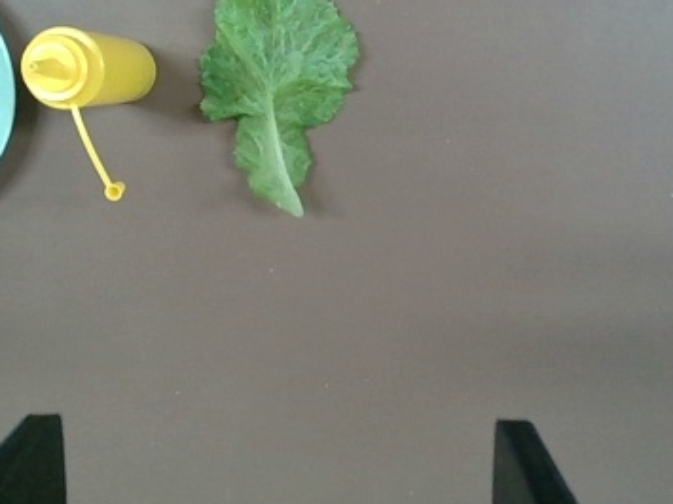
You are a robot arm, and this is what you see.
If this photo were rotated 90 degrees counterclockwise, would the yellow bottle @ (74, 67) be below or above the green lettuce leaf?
below
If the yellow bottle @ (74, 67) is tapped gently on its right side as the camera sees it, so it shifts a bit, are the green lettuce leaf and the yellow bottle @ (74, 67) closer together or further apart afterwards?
further apart
